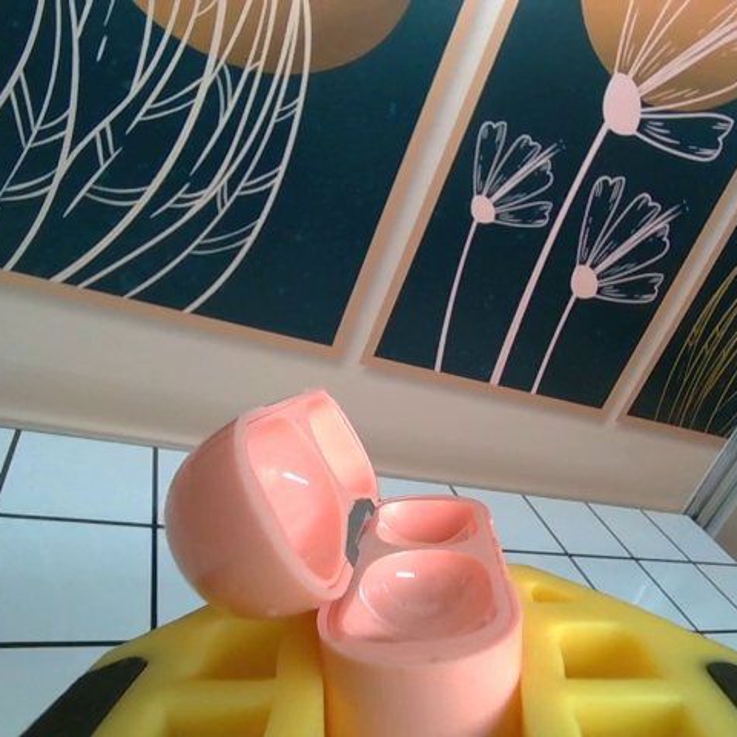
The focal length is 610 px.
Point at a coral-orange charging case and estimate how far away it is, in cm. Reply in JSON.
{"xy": [278, 528], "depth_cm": 5.8}
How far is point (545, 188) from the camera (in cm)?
56.7
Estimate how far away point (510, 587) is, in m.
0.071
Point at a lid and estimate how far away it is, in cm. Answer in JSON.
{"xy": [228, 525], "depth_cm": 5.8}
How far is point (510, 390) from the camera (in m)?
0.668
